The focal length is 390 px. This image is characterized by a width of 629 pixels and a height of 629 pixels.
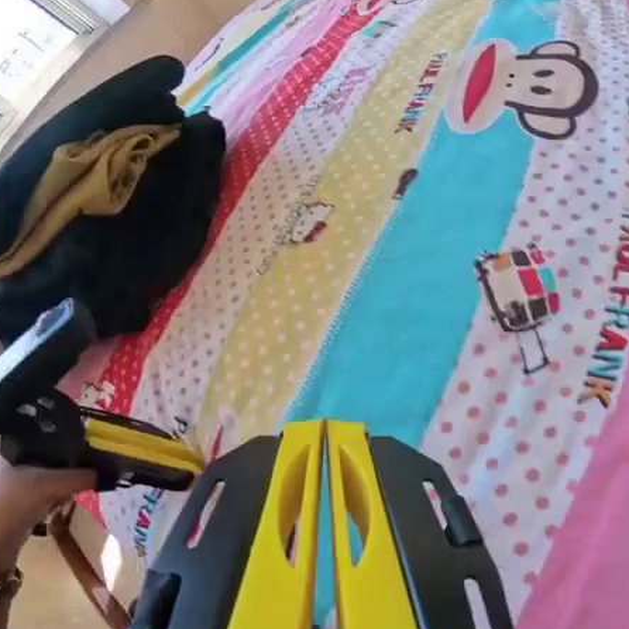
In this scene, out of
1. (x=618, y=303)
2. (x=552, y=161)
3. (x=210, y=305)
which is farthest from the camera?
(x=210, y=305)

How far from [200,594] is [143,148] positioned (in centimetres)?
49.2

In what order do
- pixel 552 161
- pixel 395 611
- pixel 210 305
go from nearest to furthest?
pixel 395 611 < pixel 552 161 < pixel 210 305

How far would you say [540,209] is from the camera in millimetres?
288

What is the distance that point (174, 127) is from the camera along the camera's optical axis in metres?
0.52

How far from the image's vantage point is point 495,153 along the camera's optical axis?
0.34 metres

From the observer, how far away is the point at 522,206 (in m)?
0.30

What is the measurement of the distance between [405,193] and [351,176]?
0.07m

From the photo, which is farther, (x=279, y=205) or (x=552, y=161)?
(x=279, y=205)

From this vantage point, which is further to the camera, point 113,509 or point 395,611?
point 113,509

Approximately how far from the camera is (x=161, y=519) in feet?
0.98

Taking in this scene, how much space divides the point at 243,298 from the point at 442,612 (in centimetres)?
35.3

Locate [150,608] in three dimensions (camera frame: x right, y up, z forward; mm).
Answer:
(-31, -51, 54)

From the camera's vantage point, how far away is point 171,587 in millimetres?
59

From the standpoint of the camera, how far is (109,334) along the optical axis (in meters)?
0.47

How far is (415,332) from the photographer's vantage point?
0.28 m

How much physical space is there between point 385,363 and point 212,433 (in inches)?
6.24

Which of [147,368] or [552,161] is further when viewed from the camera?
[147,368]

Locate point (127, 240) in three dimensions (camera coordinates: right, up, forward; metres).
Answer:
(-0.207, 0.092, 0.424)

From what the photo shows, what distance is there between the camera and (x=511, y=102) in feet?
1.18

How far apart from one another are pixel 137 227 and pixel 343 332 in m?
0.28

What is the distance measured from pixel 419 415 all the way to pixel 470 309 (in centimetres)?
8.5

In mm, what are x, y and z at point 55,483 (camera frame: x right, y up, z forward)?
(-170, -98, 207)
